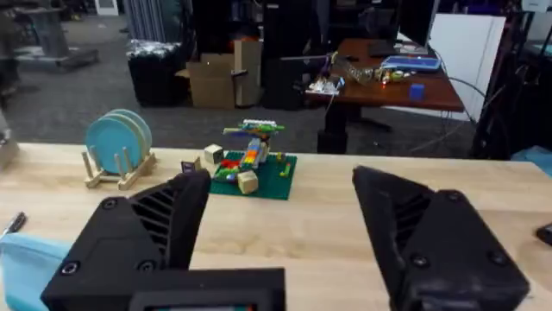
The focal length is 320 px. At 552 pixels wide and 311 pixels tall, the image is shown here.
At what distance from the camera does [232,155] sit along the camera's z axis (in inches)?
28.24

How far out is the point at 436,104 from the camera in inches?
51.74

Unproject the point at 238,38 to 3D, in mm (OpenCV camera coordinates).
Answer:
(-510, -1389, 3888)

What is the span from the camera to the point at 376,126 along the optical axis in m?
2.957

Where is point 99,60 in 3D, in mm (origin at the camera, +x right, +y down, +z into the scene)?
(-3223, -1614, 5634)

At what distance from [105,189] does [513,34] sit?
8.810 feet

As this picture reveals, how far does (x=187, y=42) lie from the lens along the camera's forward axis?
151.56 inches

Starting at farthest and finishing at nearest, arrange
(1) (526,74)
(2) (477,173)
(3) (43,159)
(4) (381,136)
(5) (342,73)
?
(4) (381,136) → (1) (526,74) → (5) (342,73) → (3) (43,159) → (2) (477,173)

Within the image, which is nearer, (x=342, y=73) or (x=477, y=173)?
(x=477, y=173)

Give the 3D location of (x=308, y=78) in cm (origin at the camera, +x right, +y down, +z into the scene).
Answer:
(29.6, -75.8, 327.9)

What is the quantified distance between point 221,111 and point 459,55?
2.493 meters

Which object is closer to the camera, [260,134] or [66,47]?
[260,134]

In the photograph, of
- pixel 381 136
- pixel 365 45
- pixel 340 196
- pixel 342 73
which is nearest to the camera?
pixel 340 196

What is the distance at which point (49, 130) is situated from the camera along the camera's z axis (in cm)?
309.0

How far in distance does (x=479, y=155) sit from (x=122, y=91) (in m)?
4.069

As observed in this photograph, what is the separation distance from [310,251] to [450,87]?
4.469 ft

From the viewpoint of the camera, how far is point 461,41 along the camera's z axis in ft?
10.153

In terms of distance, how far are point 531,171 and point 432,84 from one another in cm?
100.0

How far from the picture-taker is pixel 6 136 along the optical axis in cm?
72.0

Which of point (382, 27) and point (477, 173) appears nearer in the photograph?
point (477, 173)

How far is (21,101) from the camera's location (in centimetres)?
379.3

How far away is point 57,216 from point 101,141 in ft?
0.515

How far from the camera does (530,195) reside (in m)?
0.586
